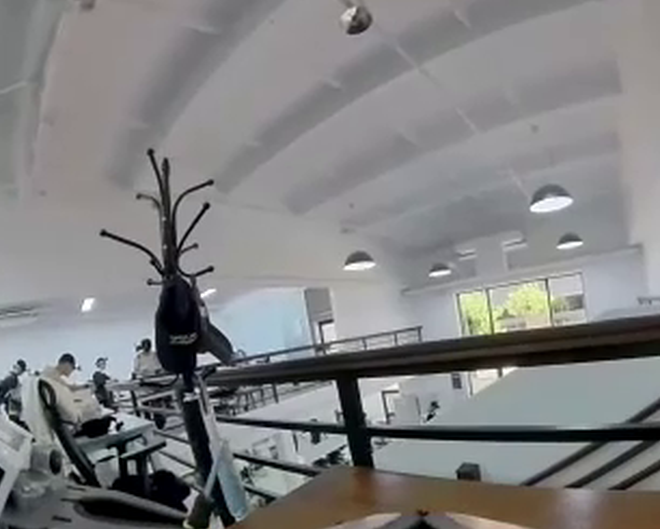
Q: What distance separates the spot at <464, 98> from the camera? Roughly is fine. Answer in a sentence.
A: Its depth is about 4.0 m.
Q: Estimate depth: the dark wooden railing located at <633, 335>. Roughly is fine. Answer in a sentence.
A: It's roughly 0.4 m from the lens.
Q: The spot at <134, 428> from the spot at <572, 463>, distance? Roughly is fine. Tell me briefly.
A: 3.1 m
